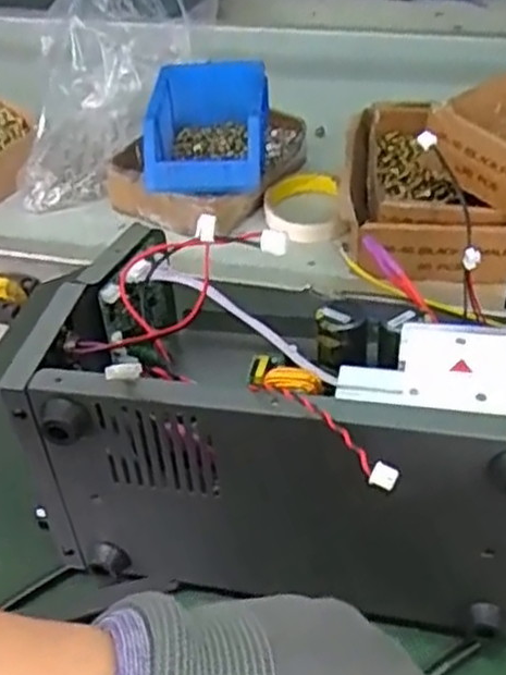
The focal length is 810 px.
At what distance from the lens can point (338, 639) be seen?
0.739 ft

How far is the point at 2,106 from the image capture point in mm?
909

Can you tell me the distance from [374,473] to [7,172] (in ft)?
2.048

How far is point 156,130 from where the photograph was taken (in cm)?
77.7

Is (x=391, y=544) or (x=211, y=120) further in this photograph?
(x=211, y=120)

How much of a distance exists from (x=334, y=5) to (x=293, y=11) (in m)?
0.070

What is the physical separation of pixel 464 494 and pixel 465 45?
0.746m

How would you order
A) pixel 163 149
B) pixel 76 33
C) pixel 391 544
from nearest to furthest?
pixel 391 544 → pixel 163 149 → pixel 76 33

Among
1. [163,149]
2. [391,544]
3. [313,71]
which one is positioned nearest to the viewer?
[391,544]

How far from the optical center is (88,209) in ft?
2.698

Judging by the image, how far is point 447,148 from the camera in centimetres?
67.1

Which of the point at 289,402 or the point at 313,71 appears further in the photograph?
the point at 313,71

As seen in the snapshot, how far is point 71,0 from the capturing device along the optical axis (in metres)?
0.892

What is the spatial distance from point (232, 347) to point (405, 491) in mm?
219

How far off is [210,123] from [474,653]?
594mm

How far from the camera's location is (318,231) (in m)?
0.753

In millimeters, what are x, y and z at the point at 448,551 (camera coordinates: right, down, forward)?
(101, 111, 419)

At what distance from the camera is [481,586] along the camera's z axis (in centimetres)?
43.1

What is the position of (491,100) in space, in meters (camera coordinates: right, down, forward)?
(0.211, -0.210, 0.744)

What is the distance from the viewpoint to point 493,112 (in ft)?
2.455

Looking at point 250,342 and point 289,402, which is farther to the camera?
point 250,342

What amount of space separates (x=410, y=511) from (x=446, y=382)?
6.6 cm

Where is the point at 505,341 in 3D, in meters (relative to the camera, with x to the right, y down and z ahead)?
(0.130, 0.003, 0.426)
